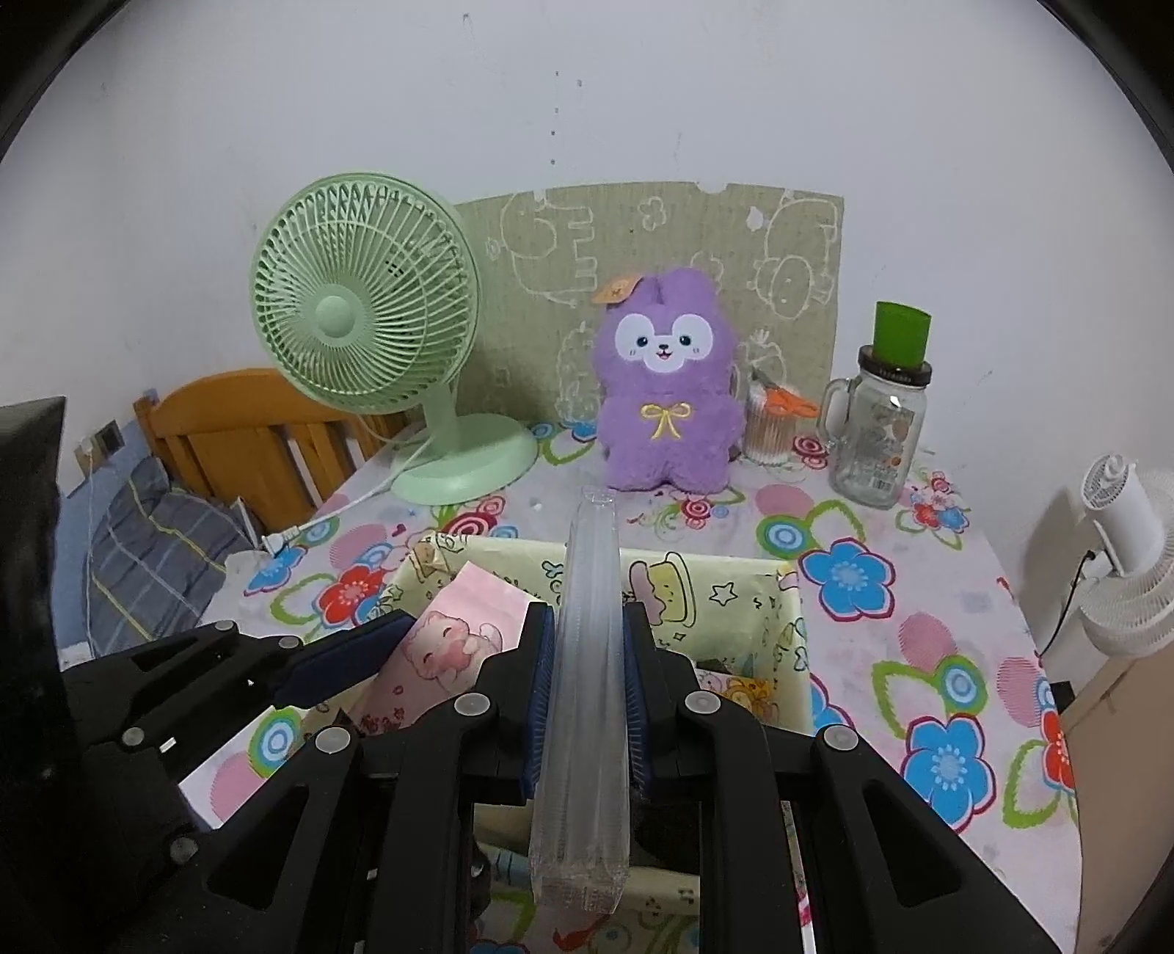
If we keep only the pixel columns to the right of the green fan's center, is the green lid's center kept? yes
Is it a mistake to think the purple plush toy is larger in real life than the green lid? no
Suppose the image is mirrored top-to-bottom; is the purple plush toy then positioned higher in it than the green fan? yes
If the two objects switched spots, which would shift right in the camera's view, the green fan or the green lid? the green fan
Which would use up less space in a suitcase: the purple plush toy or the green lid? the green lid
